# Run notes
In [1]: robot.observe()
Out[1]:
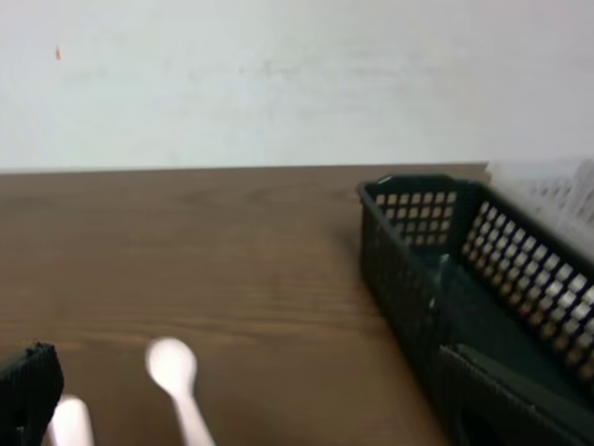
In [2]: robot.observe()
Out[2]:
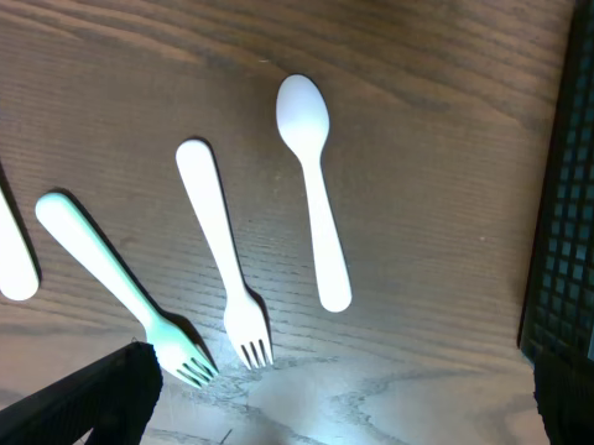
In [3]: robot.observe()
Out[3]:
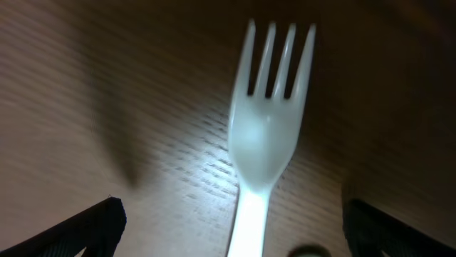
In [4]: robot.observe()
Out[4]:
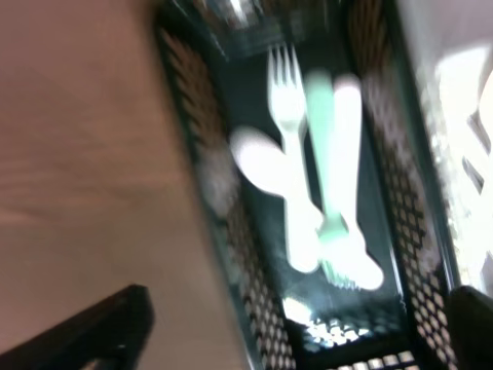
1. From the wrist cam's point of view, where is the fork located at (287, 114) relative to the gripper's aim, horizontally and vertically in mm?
Left: 6 mm; up: 7 mm
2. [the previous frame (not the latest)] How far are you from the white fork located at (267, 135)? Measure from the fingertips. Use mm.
Around 35 mm
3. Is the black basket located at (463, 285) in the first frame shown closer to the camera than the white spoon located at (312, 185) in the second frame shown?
No
